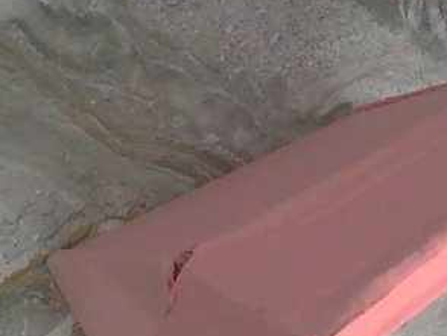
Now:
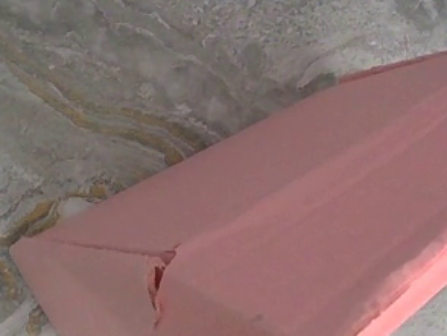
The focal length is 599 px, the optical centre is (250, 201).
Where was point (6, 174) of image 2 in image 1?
[53, 198]
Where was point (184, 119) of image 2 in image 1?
[213, 147]
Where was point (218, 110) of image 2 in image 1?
[243, 138]
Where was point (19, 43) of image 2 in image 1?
[64, 81]
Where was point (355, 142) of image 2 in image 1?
[365, 165]
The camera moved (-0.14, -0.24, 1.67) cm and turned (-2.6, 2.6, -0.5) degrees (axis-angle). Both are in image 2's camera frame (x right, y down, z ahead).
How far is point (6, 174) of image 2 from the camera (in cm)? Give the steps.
In image 1: (53, 198)
Lens distortion: small
Corrected for the turn = (53, 198) rotated by (2.6, -2.6, 0.5) degrees = (22, 169)
Disparity in x = 22 - 6 = 16 px
Pixels from centre = 22 - 250 = -228 px
Depth = (focal length * move right - pixels from centre * move ahead) / disparity = (599 * (-0.14) - (-228) * 1.67) / 16 = (-83.86 - (-380.76)) / 16 = 296.9 / 16 = 18.6 cm
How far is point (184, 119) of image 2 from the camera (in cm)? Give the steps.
In image 1: (213, 147)
Lens distortion: small
Corrected for the turn = (213, 147) rotated by (2.6, -2.6, 0.5) degrees = (186, 119)
Disparity in x = 186 - 184 = 2 px, too small to triangulate
Depth: about 22.5 cm
